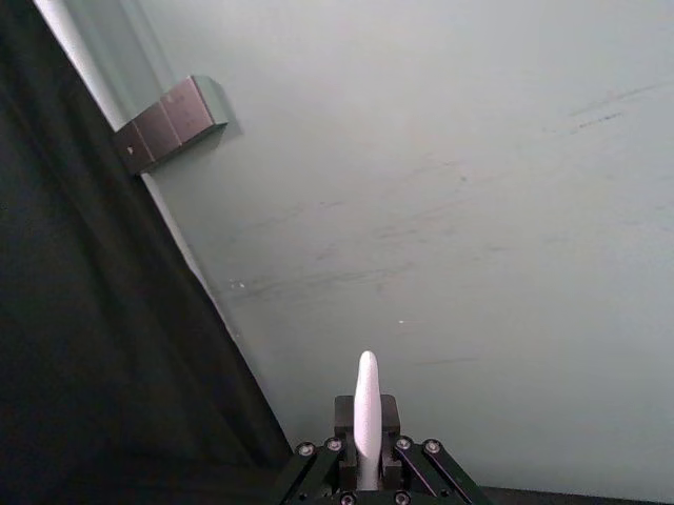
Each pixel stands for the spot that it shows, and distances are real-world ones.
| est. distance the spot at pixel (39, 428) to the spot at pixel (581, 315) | 953 mm. |
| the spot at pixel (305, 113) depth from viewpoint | 670 mm. |
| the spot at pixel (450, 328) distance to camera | 708 mm. |
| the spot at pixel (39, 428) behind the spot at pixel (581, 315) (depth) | 159 mm. |
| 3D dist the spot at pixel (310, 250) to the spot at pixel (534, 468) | 567 mm. |
